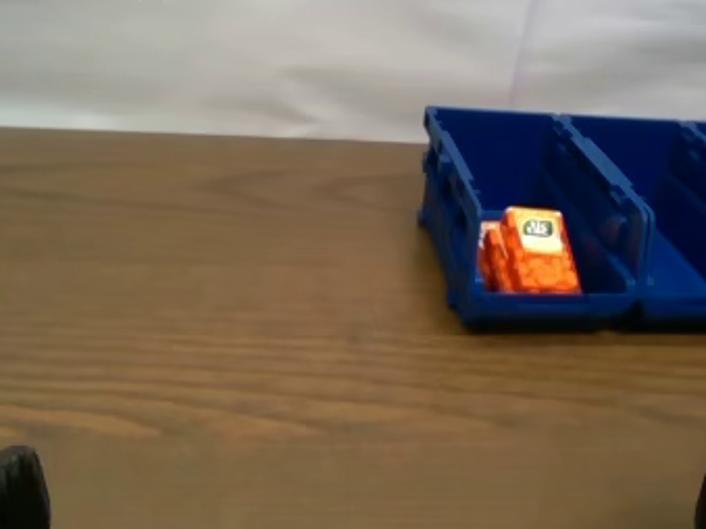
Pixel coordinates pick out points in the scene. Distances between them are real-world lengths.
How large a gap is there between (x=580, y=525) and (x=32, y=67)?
1.722ft

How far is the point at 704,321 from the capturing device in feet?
1.350

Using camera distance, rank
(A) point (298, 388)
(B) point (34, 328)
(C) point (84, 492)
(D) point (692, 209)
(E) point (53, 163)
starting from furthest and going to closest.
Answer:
(E) point (53, 163) > (D) point (692, 209) > (B) point (34, 328) > (A) point (298, 388) > (C) point (84, 492)

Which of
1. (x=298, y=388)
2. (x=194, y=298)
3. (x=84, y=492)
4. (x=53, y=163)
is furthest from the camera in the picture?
(x=53, y=163)

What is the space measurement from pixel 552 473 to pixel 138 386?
20.5cm

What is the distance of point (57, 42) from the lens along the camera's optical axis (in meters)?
0.544

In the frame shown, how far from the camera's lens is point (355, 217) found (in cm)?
49.9

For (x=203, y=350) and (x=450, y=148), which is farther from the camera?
(x=450, y=148)

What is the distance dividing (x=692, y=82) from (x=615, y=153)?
177mm

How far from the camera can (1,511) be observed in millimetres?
91

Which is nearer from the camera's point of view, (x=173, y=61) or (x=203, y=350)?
(x=203, y=350)

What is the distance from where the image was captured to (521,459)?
1.053ft

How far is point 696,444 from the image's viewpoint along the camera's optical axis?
33.8 cm

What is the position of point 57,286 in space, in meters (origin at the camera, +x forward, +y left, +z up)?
(0.402, 0.175, -0.013)

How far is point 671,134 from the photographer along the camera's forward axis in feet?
1.613

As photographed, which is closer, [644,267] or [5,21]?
[644,267]

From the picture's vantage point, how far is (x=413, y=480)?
0.307 m

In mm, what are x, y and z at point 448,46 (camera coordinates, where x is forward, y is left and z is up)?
(570, -82, 186)

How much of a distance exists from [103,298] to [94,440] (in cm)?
10.8

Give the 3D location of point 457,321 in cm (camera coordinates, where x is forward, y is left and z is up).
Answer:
(40.4, -6.2, -3.4)

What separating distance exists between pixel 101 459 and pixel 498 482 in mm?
179

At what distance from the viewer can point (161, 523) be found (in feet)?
0.914

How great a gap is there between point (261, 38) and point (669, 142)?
331 mm
